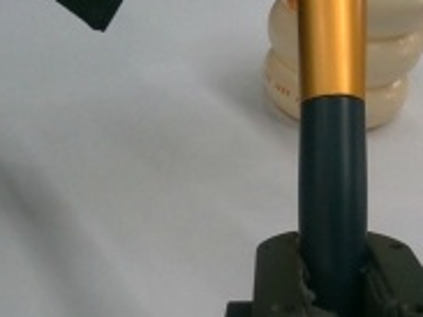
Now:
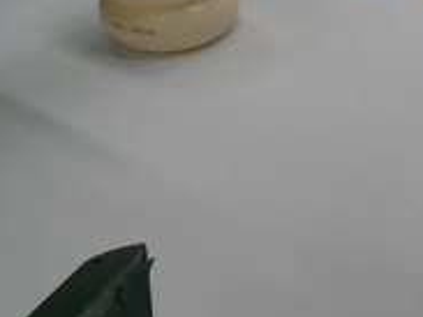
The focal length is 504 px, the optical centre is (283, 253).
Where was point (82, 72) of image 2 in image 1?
[231, 125]
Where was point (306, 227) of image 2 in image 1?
out of view
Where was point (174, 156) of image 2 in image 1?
hidden
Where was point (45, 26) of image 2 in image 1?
[198, 58]
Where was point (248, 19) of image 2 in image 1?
[406, 111]
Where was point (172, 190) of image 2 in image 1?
hidden
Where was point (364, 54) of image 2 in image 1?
out of view
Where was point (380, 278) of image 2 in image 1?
out of view
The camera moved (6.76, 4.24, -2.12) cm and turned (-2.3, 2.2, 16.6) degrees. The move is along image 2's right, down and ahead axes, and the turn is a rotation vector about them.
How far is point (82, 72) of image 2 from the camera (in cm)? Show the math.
Same point in image 1: (231, 125)
Lens distortion: small
With the camera's turn undone = (231, 125) rotated by (2.3, -2.2, -16.6) degrees = (173, 126)
Disparity in x = 173 - 82 = 91 px
Pixels from centre = 173 - 283 = -110 px
Depth = (focal length · move right - pixels from centre · move ahead) / disparity = (504 · 6.76 - (-110) · (-2.12)) / 91 = (3407.04 - 233.2) / 91 = 3173.84 / 91 = 34.9 cm
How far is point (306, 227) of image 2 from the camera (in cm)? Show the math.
Same point in image 1: out of view, so can't triangulate
Depth by eye ≈ 23.9 cm
